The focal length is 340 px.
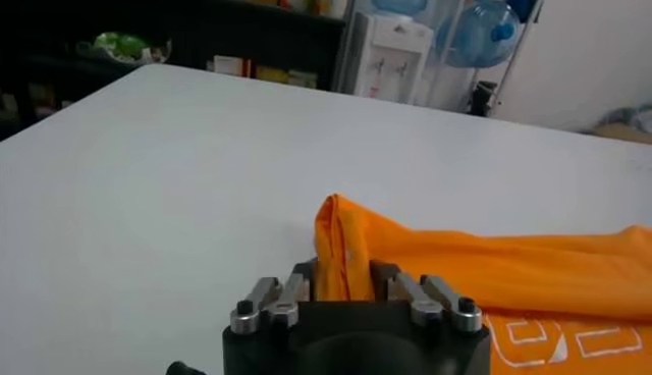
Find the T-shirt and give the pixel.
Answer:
[341, 245]

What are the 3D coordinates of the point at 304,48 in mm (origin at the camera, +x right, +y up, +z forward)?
(-131, 741, 1743)

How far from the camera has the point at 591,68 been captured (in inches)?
78.46

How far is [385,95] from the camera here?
1607 mm

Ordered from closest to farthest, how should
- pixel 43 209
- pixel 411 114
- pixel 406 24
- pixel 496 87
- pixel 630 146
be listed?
1. pixel 43 209
2. pixel 411 114
3. pixel 630 146
4. pixel 406 24
5. pixel 496 87

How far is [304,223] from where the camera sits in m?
0.252

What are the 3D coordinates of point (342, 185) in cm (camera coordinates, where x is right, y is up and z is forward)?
(1.2, 0.4, 30.4)

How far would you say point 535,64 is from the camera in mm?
1945

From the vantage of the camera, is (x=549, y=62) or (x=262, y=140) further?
(x=549, y=62)

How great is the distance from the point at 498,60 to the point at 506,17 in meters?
0.223

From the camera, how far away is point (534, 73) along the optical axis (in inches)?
77.83

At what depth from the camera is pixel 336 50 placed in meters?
1.690

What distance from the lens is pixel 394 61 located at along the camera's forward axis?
4.957 ft

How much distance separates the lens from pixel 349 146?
377mm

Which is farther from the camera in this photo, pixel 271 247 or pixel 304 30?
pixel 304 30

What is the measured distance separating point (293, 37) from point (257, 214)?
1.673m

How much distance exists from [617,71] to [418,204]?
98.78 inches

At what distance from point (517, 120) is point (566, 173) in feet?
6.556
